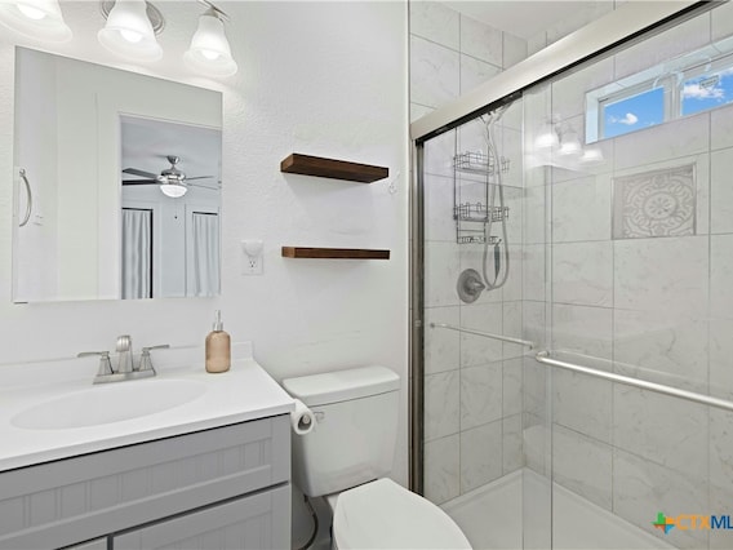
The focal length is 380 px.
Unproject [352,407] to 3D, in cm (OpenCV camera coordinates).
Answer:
(-5, 47, 136)

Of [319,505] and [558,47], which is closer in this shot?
[558,47]

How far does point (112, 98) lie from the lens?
3.83ft

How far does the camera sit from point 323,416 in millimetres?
1299

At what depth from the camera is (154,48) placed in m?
1.18

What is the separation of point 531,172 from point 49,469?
157cm

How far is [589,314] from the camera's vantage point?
4.51ft

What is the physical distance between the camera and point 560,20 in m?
2.06

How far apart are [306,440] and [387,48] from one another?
1702mm

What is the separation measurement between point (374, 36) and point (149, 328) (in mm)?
1546

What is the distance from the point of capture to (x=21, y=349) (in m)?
1.06

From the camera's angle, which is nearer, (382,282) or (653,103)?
(653,103)

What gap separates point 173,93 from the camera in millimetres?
1256

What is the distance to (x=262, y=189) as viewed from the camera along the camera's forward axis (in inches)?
55.8

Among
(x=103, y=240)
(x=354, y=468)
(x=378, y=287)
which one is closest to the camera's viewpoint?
(x=103, y=240)

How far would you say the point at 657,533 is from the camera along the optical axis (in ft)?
4.55

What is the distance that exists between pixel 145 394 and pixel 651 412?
166 centimetres

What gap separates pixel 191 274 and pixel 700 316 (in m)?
1.55

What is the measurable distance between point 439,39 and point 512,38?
58 centimetres

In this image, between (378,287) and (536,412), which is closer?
(536,412)

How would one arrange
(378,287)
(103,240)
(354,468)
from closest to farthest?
1. (103,240)
2. (354,468)
3. (378,287)

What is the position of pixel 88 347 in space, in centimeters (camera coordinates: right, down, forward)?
(-87, 23, 114)

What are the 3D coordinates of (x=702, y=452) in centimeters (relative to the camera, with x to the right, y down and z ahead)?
(105, 56, 124)
